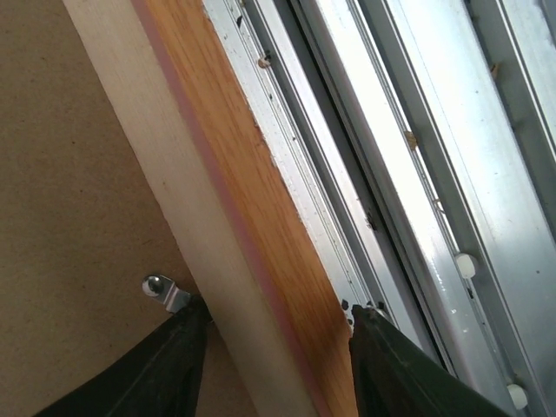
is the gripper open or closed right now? it's open, with a gap between the two fingers.
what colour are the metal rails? silver
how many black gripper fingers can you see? two
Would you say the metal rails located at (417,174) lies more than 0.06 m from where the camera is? Yes.
